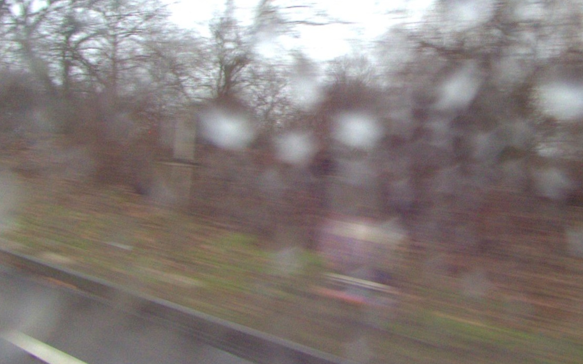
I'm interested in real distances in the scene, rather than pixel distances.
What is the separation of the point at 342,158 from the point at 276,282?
5631 mm

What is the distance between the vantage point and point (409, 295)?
7.09 metres

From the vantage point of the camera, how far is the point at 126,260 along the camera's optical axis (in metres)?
8.10

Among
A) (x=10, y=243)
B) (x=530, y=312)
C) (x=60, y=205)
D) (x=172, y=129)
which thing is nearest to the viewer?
(x=530, y=312)

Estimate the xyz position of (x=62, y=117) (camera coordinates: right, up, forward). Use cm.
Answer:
(-1069, 291, 2641)

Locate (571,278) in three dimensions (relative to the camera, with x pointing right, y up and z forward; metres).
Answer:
(3.96, -1.31, 6.88)

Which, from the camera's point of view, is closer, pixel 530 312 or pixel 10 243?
pixel 530 312

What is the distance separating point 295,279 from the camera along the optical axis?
7750 mm

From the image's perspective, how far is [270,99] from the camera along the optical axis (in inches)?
579

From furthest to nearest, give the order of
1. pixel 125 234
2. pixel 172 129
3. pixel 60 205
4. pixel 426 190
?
pixel 172 129 → pixel 60 205 → pixel 125 234 → pixel 426 190

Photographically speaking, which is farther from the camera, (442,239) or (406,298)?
(442,239)

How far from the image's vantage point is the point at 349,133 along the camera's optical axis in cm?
1070

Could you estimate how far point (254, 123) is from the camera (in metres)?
18.0

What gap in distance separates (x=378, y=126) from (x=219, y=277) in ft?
20.6

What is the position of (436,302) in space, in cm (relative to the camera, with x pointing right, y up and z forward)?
(192, -154, 665)

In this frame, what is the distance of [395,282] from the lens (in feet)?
24.8

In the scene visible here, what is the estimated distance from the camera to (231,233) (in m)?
10.1

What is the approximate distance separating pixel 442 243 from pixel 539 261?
5.30 ft

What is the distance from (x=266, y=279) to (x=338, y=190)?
4118 mm

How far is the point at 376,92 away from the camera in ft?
37.8

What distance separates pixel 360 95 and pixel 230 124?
6.79 metres

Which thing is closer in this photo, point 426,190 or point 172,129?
point 426,190

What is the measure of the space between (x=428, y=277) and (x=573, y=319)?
6.95ft
